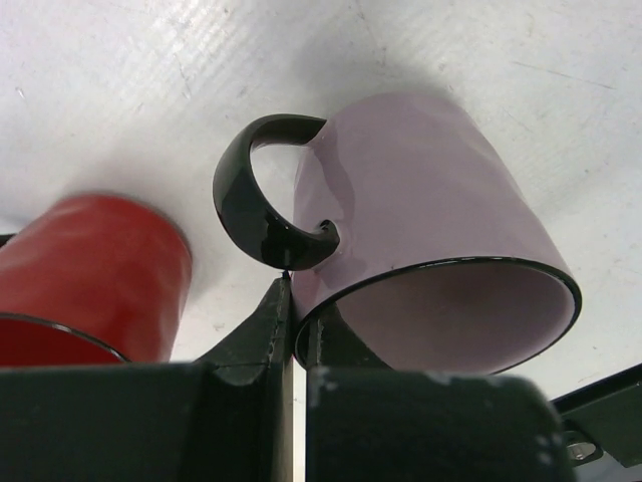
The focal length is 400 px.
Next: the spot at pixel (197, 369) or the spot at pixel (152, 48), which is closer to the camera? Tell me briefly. The spot at pixel (197, 369) is closer to the camera.
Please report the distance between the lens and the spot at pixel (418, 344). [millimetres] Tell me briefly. 158 mm.
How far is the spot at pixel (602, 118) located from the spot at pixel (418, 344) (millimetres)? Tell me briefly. Straight line: 132 mm.
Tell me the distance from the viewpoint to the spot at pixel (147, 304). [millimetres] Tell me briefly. It's roughly 163 mm from the lens.
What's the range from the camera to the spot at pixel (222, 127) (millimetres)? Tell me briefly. 176 mm from the camera.
